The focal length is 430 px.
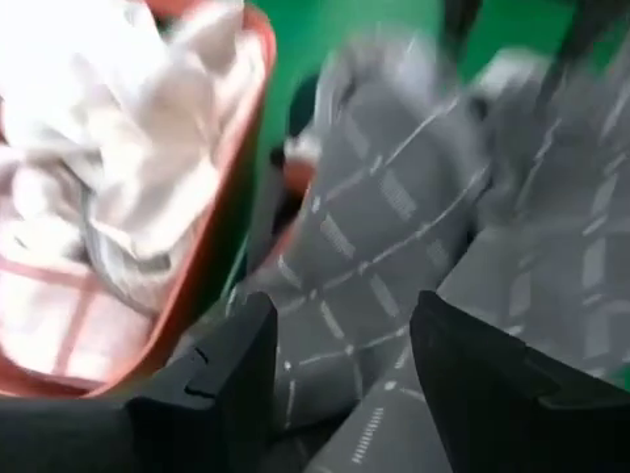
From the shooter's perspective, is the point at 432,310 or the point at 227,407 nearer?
the point at 227,407

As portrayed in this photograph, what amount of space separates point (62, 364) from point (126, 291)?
49 millimetres

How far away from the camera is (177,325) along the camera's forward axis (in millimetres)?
207

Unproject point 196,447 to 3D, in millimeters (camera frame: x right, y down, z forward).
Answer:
(-14, 25, 49)

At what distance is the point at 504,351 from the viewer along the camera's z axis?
72 millimetres

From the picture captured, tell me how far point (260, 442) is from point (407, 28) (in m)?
0.506

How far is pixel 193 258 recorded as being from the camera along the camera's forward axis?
0.684 ft

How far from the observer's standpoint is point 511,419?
0.063 meters

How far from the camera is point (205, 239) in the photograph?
220 millimetres

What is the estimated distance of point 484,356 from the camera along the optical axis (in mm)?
71

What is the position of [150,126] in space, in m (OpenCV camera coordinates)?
(-0.092, -0.061, 0.234)

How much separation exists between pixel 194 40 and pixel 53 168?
122 millimetres

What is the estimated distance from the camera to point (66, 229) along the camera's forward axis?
237mm

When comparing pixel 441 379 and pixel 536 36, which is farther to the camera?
pixel 536 36

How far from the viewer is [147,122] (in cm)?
23.0

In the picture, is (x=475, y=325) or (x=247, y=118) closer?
(x=475, y=325)

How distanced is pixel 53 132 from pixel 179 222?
0.365 ft

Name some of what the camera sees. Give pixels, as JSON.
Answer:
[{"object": "grey-checked towel", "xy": [404, 250]}]
